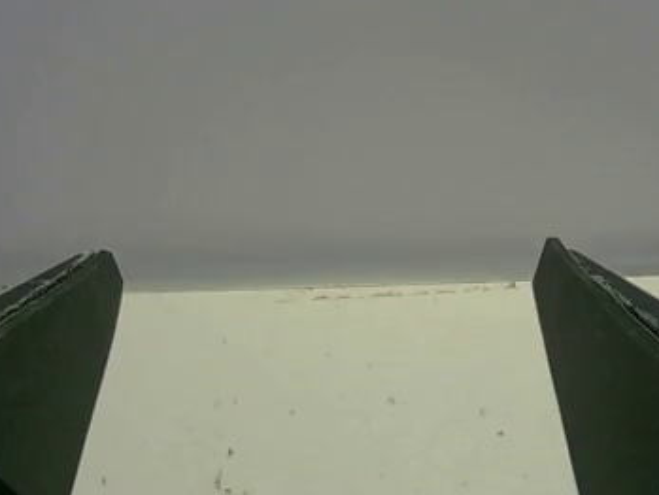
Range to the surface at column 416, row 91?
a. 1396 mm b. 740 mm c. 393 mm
b
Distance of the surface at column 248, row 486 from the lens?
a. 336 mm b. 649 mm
b
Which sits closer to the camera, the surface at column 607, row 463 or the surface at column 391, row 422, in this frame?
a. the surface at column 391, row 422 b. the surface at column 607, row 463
b
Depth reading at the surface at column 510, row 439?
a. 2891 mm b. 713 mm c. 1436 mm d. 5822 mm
b
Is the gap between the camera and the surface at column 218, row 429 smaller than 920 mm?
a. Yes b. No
a
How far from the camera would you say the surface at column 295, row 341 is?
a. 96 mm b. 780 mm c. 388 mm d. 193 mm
b
